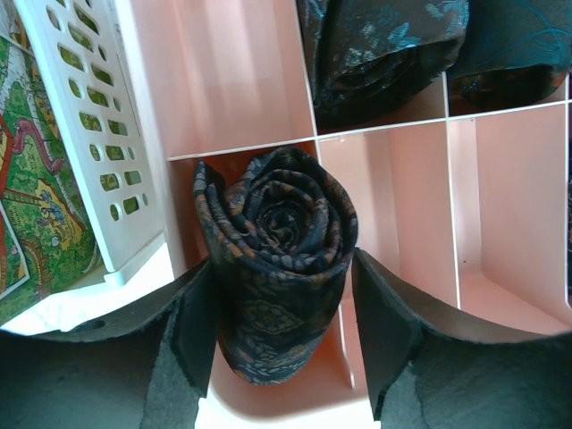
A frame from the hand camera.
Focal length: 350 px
The fabric at pixel 281,228 is approximately 45 millimetres in width.
